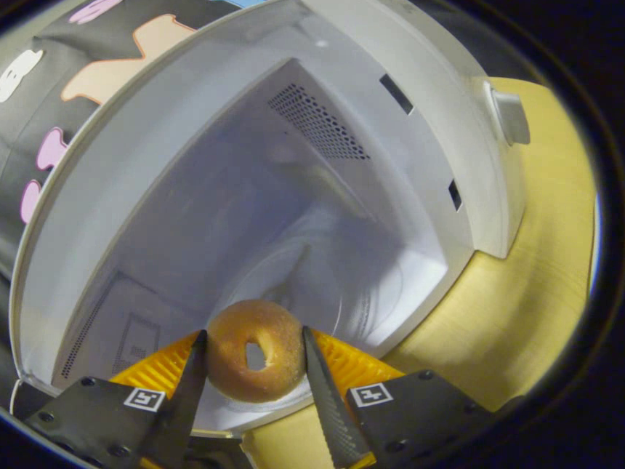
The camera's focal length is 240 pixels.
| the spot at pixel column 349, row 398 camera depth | 65 millimetres. |
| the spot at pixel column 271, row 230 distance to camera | 337 millimetres. |
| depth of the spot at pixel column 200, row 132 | 57 millimetres. |
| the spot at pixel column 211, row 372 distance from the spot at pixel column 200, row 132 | 128 millimetres. |
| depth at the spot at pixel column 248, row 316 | 122 millimetres. |
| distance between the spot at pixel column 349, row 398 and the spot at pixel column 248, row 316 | 80 millimetres. |
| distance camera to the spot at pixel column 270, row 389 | 93 millimetres. |
